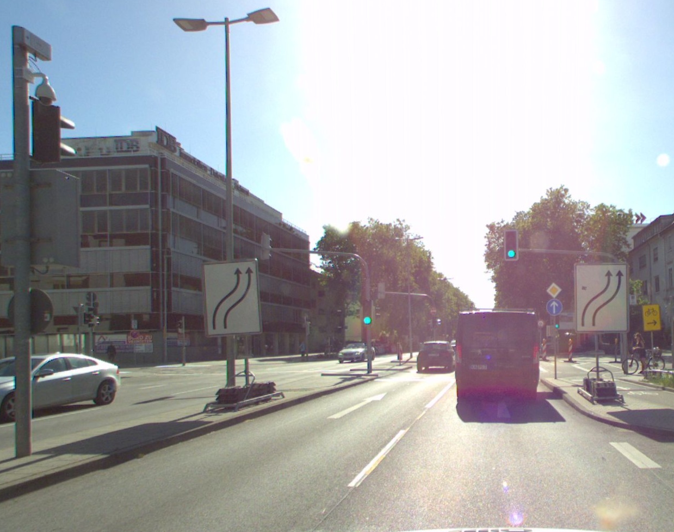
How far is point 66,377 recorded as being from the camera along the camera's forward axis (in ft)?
49.9

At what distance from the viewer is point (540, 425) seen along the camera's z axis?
26.3 ft

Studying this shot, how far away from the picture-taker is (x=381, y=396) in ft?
44.7

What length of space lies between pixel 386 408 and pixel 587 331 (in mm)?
4912

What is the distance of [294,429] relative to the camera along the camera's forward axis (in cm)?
921

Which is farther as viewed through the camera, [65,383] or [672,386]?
[65,383]

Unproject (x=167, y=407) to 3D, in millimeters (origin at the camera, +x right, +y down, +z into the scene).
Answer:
(-3856, 3417, 13965)

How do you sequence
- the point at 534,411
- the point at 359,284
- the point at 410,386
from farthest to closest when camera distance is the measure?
the point at 359,284 → the point at 410,386 → the point at 534,411

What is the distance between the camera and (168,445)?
326 inches

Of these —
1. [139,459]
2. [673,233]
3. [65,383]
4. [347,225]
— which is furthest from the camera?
[347,225]

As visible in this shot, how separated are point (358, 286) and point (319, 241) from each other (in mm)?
12420

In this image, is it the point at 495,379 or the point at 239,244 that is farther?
the point at 239,244

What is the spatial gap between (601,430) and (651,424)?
797 mm

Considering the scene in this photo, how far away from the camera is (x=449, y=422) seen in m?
8.89

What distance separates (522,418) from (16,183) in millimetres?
8111

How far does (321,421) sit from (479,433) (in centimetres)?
322

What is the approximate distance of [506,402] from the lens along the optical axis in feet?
37.5

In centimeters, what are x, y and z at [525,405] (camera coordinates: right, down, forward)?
(409, 299, 1074)

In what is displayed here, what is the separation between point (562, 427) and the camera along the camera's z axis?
25.5ft

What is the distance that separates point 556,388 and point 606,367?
14918mm

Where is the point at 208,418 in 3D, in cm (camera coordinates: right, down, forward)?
(-212, 267, 1000)

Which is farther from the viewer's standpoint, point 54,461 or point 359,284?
point 359,284

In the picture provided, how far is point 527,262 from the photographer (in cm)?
5961
